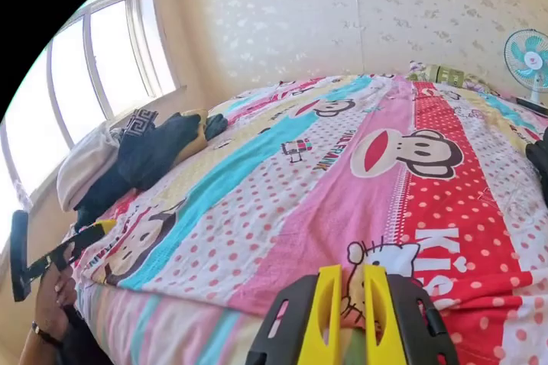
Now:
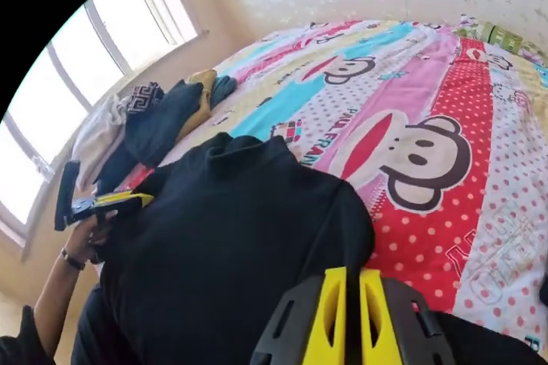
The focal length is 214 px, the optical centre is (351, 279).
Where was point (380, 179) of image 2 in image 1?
[400, 165]
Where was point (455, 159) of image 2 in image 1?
[450, 150]
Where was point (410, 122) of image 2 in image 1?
[404, 134]
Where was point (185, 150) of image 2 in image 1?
[184, 171]
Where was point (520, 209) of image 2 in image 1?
[510, 176]
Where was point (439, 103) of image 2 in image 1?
[419, 122]
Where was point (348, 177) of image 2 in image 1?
[370, 168]
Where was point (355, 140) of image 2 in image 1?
[364, 147]
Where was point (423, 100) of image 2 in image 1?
[406, 121]
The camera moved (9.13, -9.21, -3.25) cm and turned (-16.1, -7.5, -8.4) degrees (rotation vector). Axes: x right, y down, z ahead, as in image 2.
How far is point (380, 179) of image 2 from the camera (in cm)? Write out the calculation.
Same point in image 1: (400, 165)
Lens distortion: too large to triangulate
Estimated depth ≈ 23.6 cm
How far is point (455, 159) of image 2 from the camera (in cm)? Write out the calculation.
Same point in image 1: (450, 150)
Lens distortion: too large to triangulate
Estimated depth ≈ 23.2 cm
